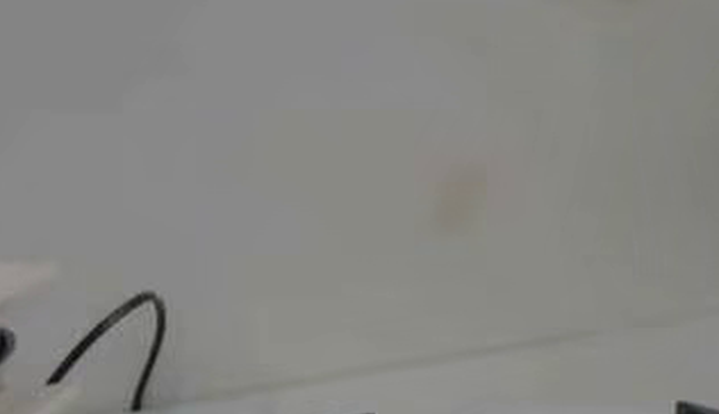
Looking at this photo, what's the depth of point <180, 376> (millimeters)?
The z-distance from the camera to point <180, 376> is 697mm.
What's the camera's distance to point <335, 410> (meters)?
Point <335, 410> appears at a camera distance of 0.613m.
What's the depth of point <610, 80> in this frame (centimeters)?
Point <610, 80> has a depth from the camera of 62.1cm.
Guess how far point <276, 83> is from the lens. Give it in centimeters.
The estimated depth of point <276, 83> from the camera is 64.6cm.
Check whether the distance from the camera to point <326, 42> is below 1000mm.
Yes.
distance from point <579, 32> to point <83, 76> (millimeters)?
A string stretched from point <579, 32> to point <83, 76> would measure 408mm.
